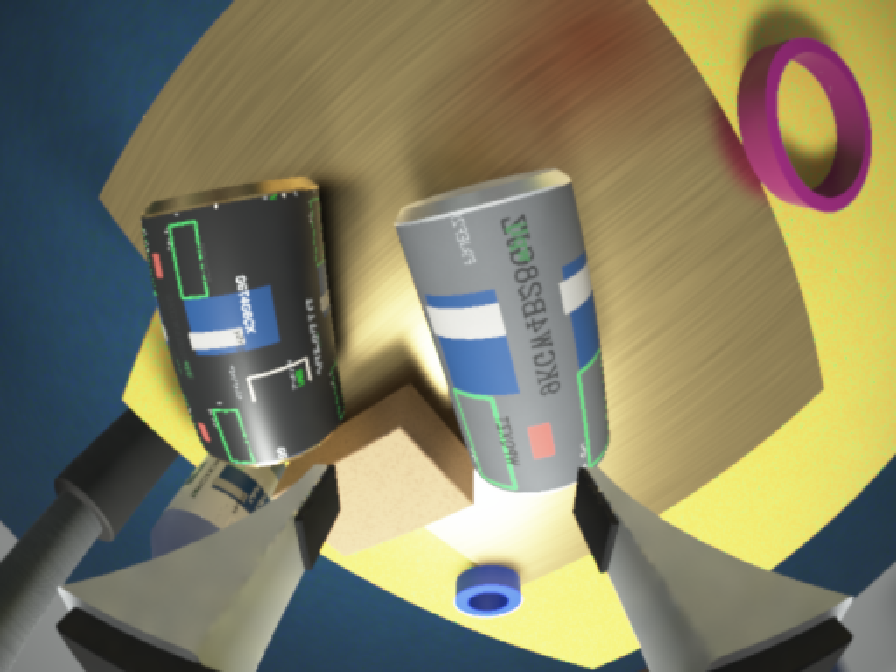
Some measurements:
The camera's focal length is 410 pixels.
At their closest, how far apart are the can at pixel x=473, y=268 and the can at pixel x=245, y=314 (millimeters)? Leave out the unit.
31

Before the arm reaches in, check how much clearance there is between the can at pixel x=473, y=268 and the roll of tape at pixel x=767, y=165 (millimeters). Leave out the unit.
108

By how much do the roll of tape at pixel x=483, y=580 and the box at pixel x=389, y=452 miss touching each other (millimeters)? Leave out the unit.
95

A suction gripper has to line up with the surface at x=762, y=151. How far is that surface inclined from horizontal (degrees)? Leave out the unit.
90

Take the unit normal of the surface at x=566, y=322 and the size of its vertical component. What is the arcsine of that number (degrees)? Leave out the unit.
60

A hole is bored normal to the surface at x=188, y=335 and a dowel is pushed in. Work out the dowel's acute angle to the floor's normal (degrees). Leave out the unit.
7

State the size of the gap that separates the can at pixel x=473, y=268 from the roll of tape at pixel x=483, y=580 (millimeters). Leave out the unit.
136

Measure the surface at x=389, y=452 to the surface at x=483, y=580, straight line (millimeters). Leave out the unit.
157

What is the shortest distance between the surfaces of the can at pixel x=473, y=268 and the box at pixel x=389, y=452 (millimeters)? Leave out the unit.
14

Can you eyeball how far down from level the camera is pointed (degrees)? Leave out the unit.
67

